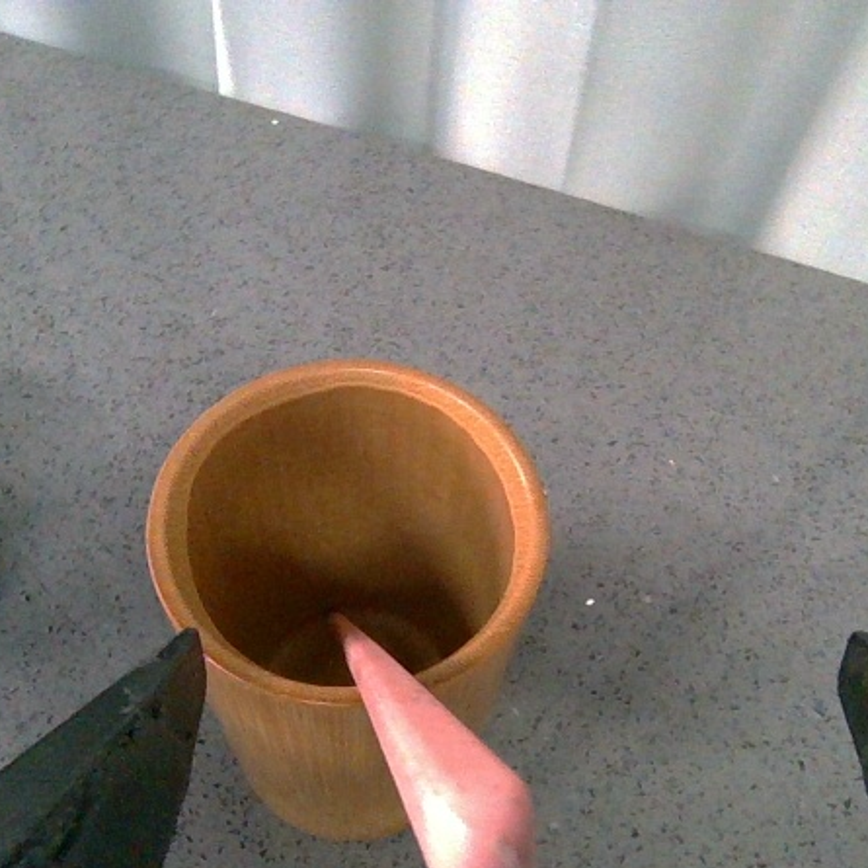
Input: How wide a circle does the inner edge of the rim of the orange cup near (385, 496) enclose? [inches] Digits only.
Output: 3
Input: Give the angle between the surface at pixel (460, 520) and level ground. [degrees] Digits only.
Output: 88
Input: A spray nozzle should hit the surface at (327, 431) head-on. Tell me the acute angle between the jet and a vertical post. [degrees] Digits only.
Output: 86
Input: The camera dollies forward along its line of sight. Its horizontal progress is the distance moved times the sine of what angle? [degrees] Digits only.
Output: 39
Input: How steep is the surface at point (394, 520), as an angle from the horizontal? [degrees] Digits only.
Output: 90
